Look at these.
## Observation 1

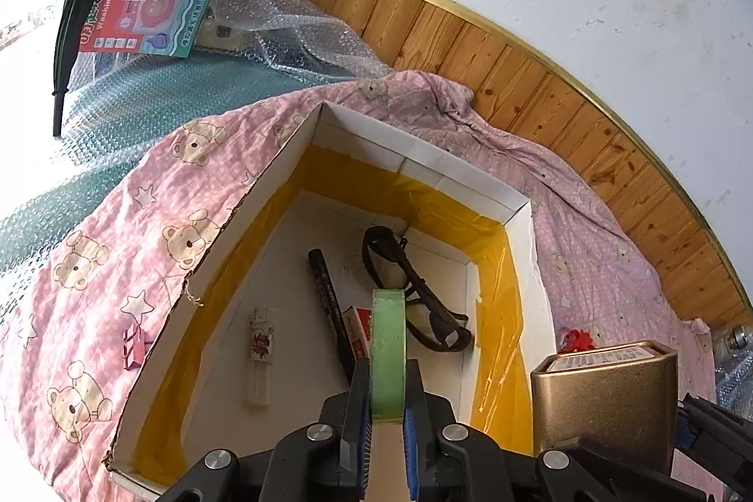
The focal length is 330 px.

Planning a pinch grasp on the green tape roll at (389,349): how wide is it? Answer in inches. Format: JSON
{"result_in": 0.4}
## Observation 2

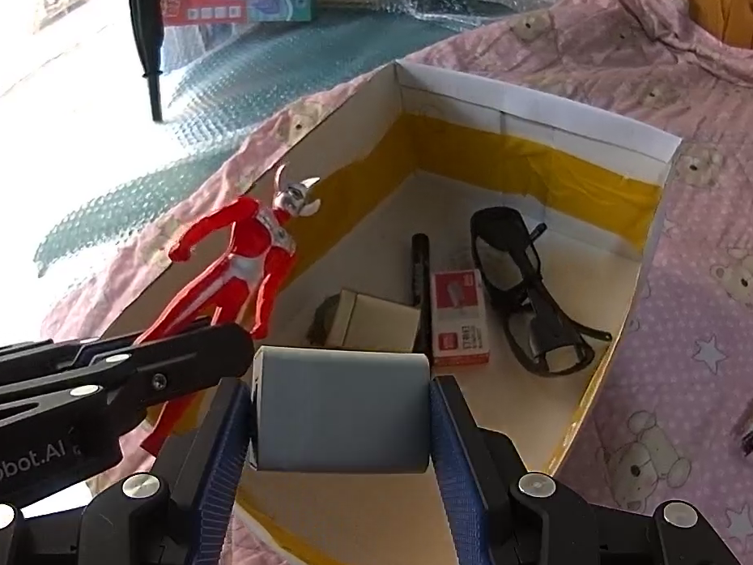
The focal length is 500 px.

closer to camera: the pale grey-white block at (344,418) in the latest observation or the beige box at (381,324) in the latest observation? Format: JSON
{"result": "pale grey-white block"}
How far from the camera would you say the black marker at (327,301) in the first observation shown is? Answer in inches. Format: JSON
{"result_in": 11.2}
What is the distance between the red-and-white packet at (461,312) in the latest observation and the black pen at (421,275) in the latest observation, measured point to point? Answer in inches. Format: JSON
{"result_in": 1.8}
